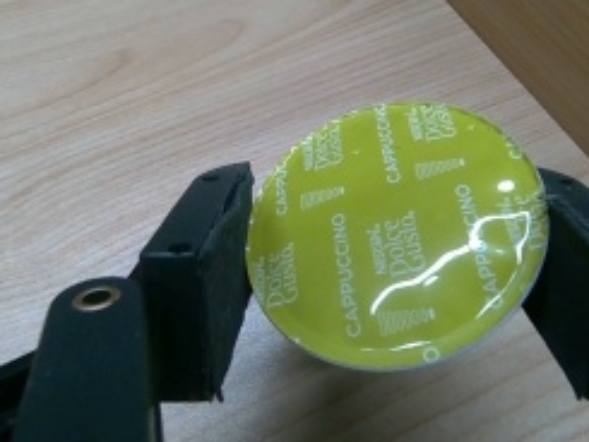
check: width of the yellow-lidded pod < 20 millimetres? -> no
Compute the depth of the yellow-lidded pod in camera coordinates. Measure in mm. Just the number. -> 76
